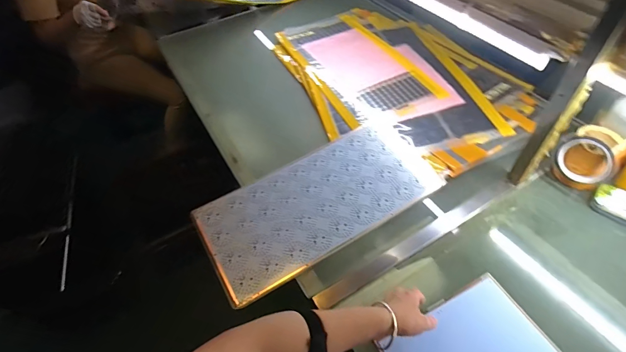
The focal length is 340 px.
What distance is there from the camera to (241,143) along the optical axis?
3.192 feet

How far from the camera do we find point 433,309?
1.924 ft

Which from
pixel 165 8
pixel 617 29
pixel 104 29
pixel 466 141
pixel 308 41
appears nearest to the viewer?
pixel 617 29

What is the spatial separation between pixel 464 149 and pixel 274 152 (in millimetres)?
514

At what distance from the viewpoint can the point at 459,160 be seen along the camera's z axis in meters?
0.778

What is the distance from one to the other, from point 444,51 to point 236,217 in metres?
0.813

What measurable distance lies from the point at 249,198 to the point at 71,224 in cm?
73.4

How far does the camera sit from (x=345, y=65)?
1.022 meters

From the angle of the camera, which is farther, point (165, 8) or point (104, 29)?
point (104, 29)

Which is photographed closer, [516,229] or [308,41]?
[516,229]

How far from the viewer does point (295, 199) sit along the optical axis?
2.490ft

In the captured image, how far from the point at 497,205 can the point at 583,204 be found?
0.204m

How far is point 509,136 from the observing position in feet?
2.725

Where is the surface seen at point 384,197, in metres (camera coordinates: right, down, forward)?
(0.152, 0.046, 0.740)

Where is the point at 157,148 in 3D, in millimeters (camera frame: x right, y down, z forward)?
(-798, -139, 1773)

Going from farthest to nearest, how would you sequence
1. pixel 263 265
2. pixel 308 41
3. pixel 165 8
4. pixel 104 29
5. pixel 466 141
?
pixel 104 29
pixel 165 8
pixel 308 41
pixel 466 141
pixel 263 265

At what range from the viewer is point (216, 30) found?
4.611 feet

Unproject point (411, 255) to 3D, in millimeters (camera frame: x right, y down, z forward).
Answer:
(188, 152, 660)

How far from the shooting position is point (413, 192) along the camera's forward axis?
0.745 metres

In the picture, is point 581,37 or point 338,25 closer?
point 581,37

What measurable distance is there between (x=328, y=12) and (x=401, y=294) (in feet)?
4.143

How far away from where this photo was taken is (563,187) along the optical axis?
2.477ft

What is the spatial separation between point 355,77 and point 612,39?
593 millimetres
